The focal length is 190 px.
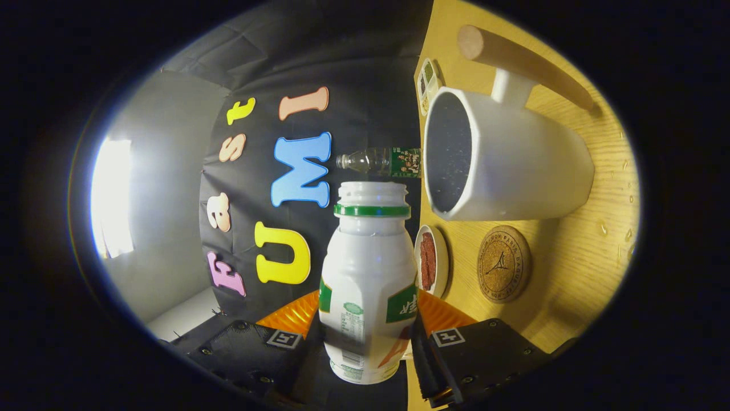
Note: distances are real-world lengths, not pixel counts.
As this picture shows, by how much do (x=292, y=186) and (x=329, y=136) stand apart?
30.3 centimetres

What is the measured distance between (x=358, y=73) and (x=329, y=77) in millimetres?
149

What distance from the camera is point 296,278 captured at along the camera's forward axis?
79.7 centimetres

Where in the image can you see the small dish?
(432, 261)

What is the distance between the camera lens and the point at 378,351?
8.4cm

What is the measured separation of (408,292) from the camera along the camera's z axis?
0.089 meters

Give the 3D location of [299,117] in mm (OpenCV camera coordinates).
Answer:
(-335, -518, 731)

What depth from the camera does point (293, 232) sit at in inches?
31.12

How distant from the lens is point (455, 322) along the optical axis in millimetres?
79

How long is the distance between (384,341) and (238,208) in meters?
1.018

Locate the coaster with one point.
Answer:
(504, 263)

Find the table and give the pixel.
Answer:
(570, 297)

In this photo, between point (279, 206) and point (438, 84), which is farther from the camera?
point (279, 206)

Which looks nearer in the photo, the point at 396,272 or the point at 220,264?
the point at 396,272

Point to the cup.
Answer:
(502,165)

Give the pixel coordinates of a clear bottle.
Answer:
(377, 161)

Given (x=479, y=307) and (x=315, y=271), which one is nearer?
(x=479, y=307)

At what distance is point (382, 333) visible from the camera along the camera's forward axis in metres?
0.083

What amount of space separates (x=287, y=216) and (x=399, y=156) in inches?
24.91

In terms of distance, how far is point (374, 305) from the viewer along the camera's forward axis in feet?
0.267

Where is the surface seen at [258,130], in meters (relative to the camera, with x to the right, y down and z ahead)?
(-0.580, -0.490, 0.752)

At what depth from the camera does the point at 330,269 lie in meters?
0.092
